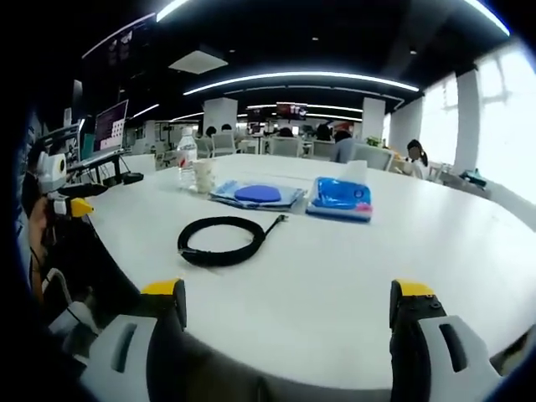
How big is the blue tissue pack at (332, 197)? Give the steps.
Real size ≈ 12.4 cm
Edge pixels: (311, 194), (371, 205)
Size in pixels = √((371 − 311)² + (205 − 194)²) = 61 px
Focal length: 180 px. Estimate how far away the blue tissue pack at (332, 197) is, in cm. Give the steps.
Depth = focal length × real size ÷ size in pixels = 180 × 12.4 ÷ 61 = 36.6 cm
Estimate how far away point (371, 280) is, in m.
0.182
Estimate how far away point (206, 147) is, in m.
3.351
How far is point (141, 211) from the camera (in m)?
0.312
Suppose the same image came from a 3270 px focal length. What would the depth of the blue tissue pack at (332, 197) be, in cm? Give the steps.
Depth = focal length × real size ÷ size in pixels = 3270 × 12.4 ÷ 61 = 664.7 cm
